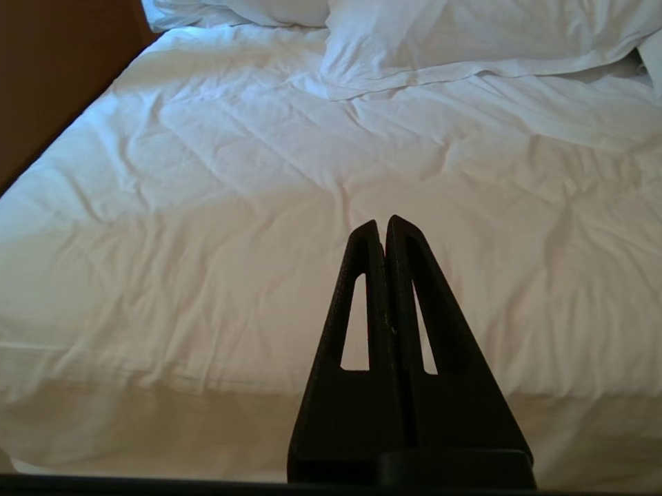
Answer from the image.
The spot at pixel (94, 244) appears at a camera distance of 56.9 cm.
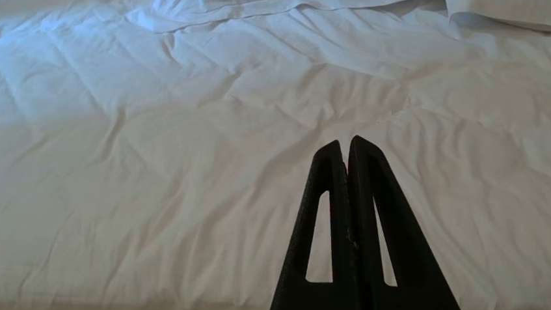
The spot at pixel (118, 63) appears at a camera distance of 80.1 cm.
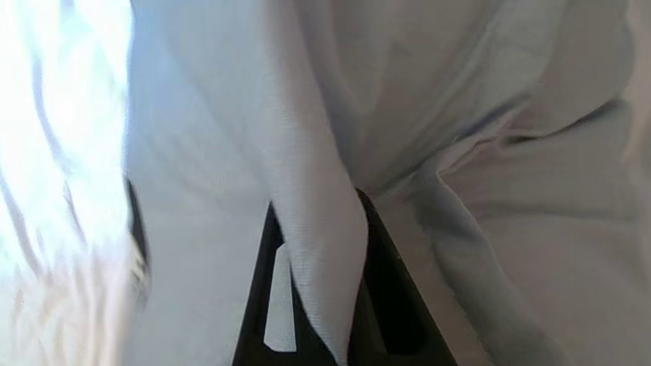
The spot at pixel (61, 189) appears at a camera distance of 47.7 cm.
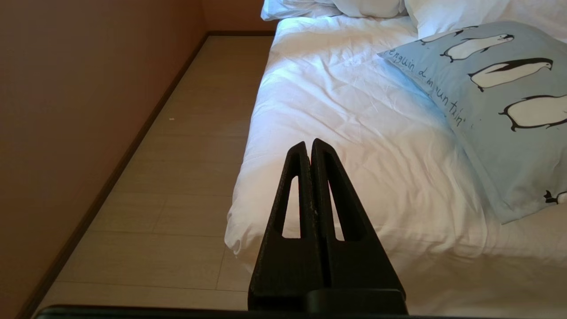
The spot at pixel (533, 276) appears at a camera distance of 47.9 cm.
